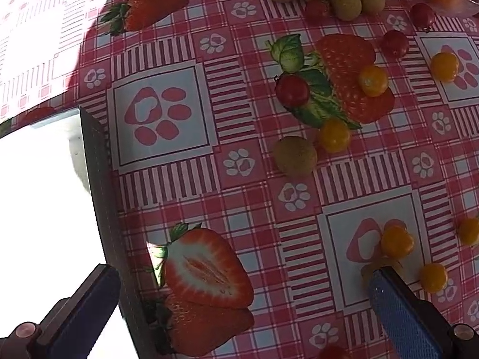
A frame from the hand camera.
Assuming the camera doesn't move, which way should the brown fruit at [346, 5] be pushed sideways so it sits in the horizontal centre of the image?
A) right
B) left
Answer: B)
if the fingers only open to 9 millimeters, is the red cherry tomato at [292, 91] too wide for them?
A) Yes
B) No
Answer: A)
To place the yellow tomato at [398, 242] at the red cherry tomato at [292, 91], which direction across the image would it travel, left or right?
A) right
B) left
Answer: B)
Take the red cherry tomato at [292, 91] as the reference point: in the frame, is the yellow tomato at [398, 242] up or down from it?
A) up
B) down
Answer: B)
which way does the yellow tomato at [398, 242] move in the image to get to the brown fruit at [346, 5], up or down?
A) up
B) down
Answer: A)
